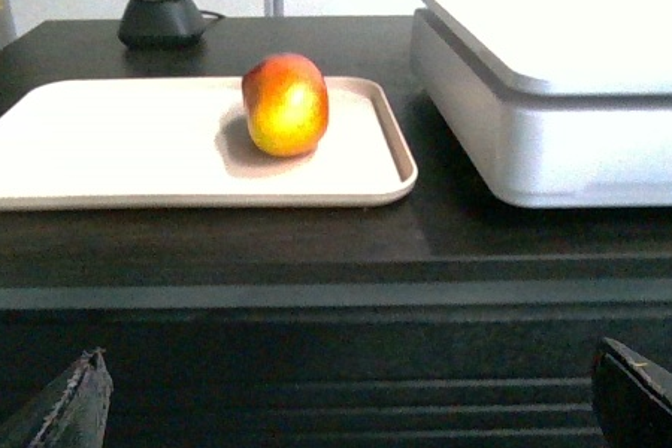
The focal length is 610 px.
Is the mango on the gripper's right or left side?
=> left
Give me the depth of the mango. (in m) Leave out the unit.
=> 0.393
